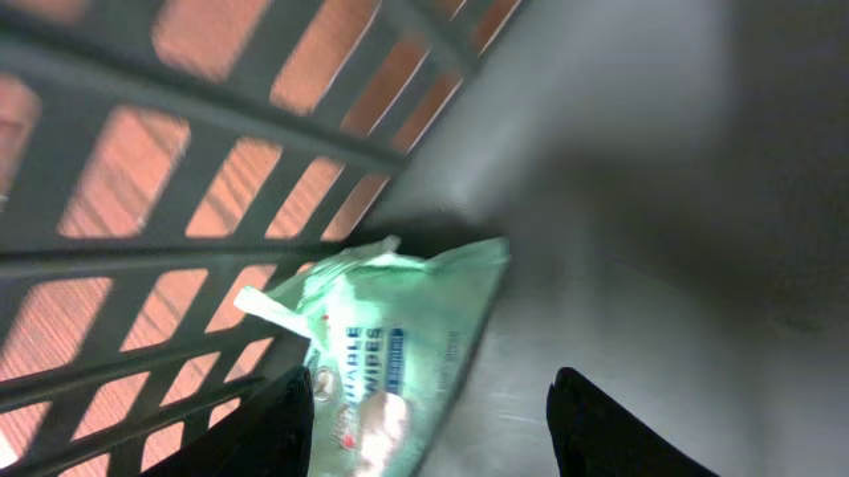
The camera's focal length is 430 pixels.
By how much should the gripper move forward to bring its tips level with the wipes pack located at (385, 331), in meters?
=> 0.026 meters
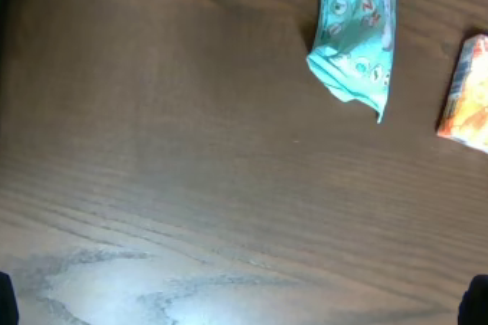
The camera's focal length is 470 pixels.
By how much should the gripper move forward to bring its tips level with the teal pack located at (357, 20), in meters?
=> 0.237 meters
